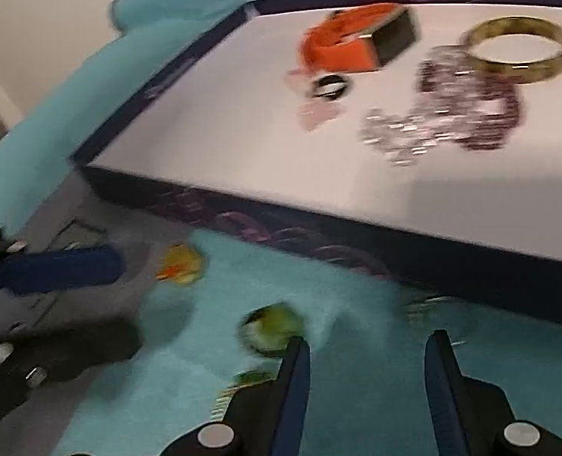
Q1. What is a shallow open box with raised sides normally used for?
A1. It is normally used for holding and carrying small items together.

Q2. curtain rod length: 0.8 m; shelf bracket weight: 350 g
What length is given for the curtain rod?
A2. 0.8 m

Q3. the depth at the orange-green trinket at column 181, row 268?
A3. Depth: 0.191 metres.

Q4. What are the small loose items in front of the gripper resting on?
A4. A teal cloth-like surface

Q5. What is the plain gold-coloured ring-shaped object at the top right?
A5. It looks like a bangle.

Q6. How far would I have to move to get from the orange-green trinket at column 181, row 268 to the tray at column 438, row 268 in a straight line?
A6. Around 0.107 metres, point to point.

